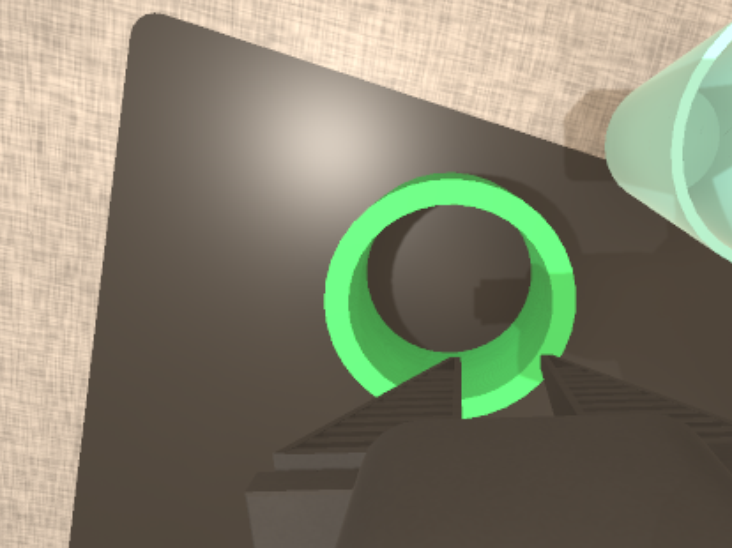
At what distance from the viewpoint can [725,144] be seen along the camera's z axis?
0.192m

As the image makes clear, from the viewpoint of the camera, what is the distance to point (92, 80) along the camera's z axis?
0.237 m

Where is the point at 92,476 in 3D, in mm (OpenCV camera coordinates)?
(-133, 104, 285)

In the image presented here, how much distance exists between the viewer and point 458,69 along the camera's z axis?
0.212m

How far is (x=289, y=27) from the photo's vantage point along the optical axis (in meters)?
0.220

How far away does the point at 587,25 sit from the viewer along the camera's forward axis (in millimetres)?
200

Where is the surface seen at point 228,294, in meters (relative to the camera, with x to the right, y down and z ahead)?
(-0.059, 0.010, 0.250)

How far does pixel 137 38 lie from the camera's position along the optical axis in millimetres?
229

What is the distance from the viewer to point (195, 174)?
239 mm

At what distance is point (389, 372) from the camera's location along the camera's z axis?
20.4cm

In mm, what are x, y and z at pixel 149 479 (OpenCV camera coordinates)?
(-105, 106, 281)

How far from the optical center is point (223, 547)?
28.6cm
